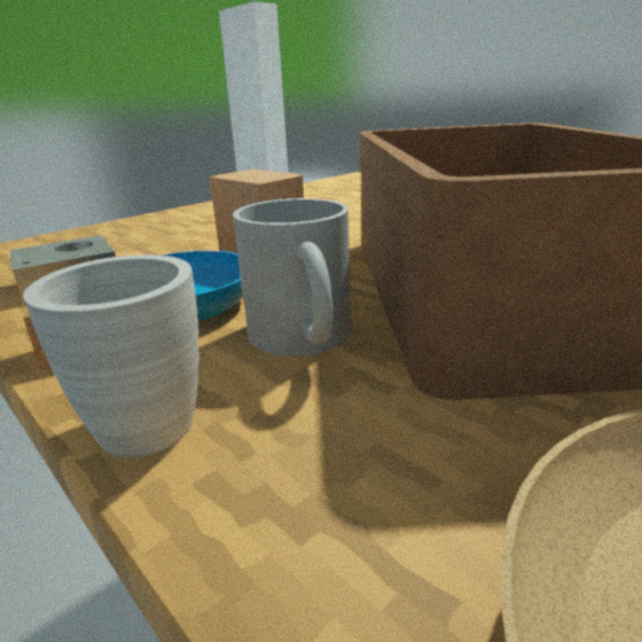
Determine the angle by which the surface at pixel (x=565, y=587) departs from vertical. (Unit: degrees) 51 degrees
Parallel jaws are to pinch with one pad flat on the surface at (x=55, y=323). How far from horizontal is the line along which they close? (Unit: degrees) 1 degree
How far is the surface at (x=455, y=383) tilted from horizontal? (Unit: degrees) 90 degrees
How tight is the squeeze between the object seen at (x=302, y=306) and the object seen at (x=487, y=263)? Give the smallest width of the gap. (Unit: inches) 1.0in
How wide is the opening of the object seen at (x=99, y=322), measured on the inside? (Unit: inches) 2.1in
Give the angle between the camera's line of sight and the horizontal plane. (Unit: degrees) 25 degrees
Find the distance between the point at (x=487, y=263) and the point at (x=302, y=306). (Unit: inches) 4.2in
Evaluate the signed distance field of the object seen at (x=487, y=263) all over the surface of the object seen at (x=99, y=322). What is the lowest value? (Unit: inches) 4.0in
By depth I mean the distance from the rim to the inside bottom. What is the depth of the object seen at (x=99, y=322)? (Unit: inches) 2.8in
